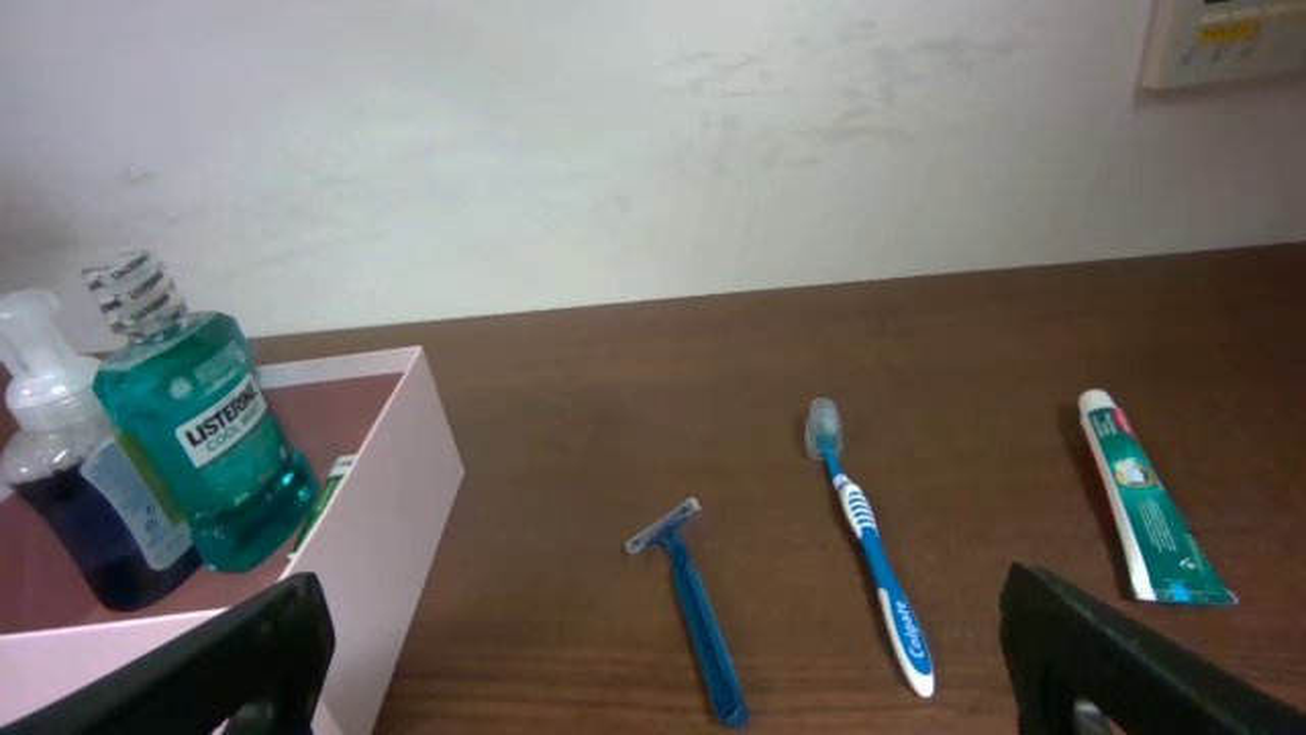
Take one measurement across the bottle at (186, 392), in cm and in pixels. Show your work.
Real size ≈ 17.1 cm
Edges: (112, 264), (276, 546)
Size in pixels = sqrt((276 - 112)^2 + (546 - 264)^2) = 326 px
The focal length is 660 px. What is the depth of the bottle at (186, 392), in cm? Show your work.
Depth = focal length * real size / size in pixels = 660 * 17.1 / 326 = 34.6 cm
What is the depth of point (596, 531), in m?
0.364
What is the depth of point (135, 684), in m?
0.065
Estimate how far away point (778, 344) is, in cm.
52.5
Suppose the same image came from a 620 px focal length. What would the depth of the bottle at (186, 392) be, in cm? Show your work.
Depth = focal length * real size / size in pixels = 620 * 17.1 / 326 = 32.5 cm
